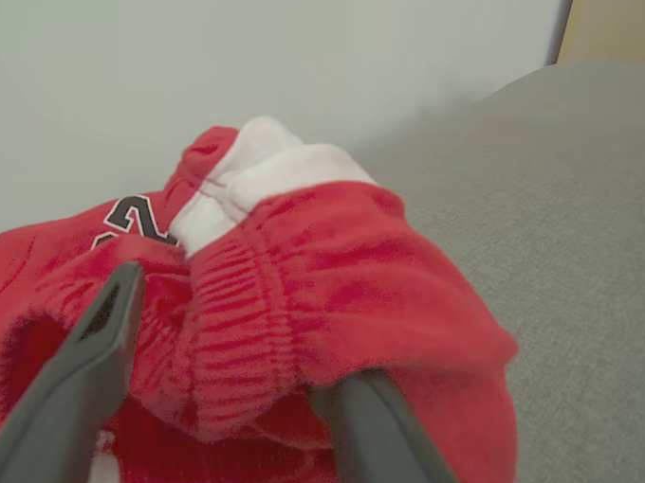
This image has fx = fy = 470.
(1) I'd like to know how much farther point (479, 80) is than point (83, 187) from where the camera is.
[1] 408 mm
[2] 729 mm
[3] 128 mm
[4] 229 mm
Solution: [1]
(2) what is distance of point (592, 400) to the camera
[1] 286 mm
[2] 194 mm
Solution: [2]
(3) What depth would a depth sensor at the camera report for point (473, 54)?
[1] 189 mm
[2] 367 mm
[3] 711 mm
[4] 97 mm
Solution: [3]
(4) Estimate depth: point (410, 5).
[1] 561 mm
[2] 316 mm
Solution: [1]
(5) Along the viewing direction, how far away is point (551, 344)?
[1] 459 mm
[2] 216 mm
Solution: [2]
(6) Find the depth of point (158, 33).
[1] 509 mm
[2] 346 mm
Solution: [2]
